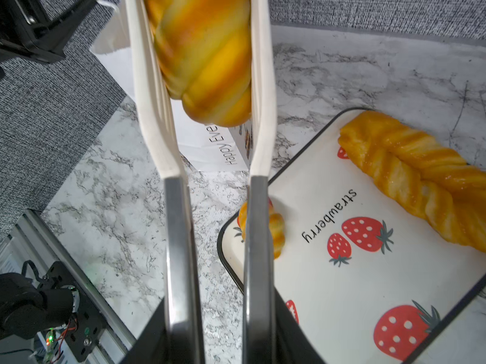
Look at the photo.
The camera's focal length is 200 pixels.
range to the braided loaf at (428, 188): 0.294 m
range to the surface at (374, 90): 0.399 m
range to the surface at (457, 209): 0.279 m
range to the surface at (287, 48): 0.484 m
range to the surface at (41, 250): 0.452 m
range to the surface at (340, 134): 0.355 m
